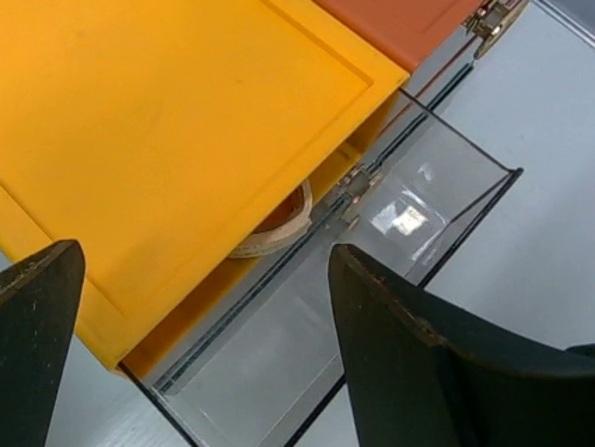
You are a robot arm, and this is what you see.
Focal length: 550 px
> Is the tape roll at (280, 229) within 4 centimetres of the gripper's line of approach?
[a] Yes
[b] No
[b]
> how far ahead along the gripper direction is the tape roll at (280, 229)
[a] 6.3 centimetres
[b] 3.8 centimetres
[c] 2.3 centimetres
[a]
